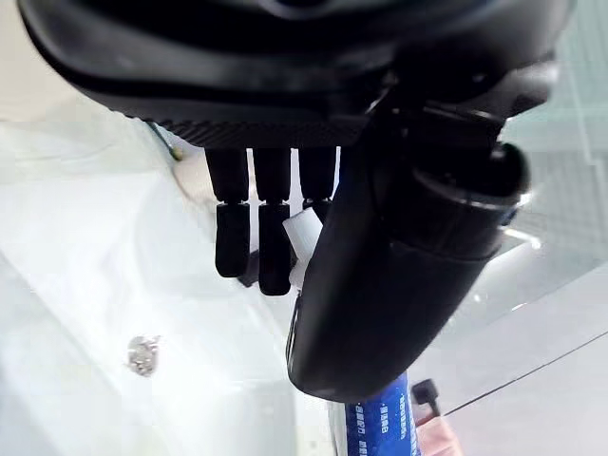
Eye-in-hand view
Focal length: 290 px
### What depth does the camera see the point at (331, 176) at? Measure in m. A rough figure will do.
0.13 m.

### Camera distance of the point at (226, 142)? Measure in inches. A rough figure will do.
3 in.

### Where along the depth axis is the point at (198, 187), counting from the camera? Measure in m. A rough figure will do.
0.47 m.

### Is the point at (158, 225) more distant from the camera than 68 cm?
No.

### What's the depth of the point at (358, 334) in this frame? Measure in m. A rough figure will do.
0.06 m.

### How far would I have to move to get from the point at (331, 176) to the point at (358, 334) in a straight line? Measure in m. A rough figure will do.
0.09 m.

